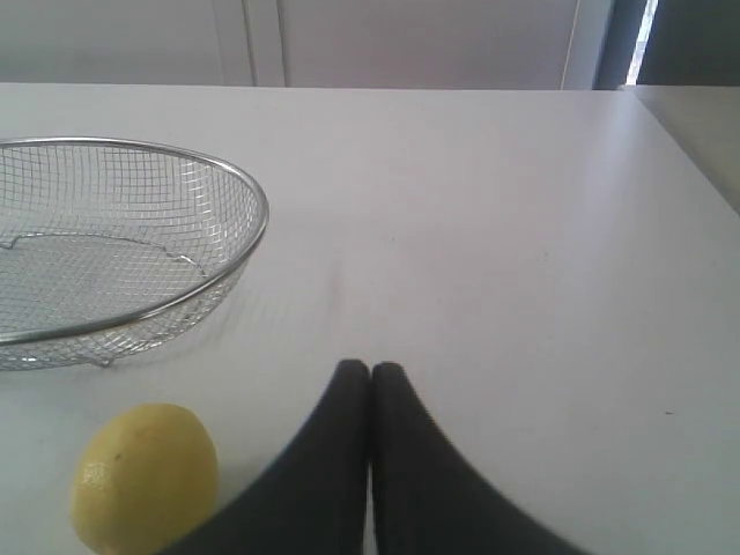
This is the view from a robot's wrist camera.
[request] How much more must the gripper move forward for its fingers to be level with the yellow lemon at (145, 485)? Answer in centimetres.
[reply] 8.0 centimetres.
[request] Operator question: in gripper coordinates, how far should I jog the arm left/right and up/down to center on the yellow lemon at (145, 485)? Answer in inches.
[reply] 3.5 inches left and 3.6 inches down.
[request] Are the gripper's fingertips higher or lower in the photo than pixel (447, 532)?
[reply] Higher.
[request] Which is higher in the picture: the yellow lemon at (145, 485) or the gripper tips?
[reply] The gripper tips.
